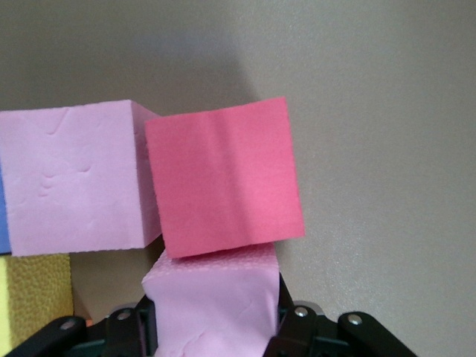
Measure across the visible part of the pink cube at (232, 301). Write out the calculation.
Physical size ≈ 5.1 cm
Edge pixels: (155, 307), (278, 299)
Apparent size = √((278 - 155)² + (307 - 299)²) = 123 px
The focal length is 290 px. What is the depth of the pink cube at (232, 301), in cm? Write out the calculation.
Depth = focal length × physical size / apparent size = 290 × 5.1 / 123 = 12.0 cm
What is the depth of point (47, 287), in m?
0.158
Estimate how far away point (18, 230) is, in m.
0.117
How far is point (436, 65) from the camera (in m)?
0.168
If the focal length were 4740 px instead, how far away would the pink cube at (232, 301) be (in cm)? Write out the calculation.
Depth = focal length × physical size / apparent size = 4740 × 5.1 / 123 = 196.5 cm
